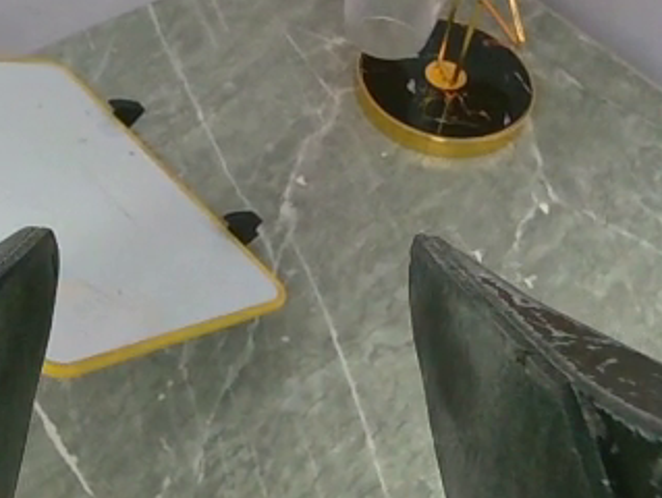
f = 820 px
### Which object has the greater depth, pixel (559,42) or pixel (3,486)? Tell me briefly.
I think pixel (559,42).

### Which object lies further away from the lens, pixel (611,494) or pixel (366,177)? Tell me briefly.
Pixel (366,177), by depth.

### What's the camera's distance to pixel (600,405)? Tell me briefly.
Approximately 8.4 centimeters.

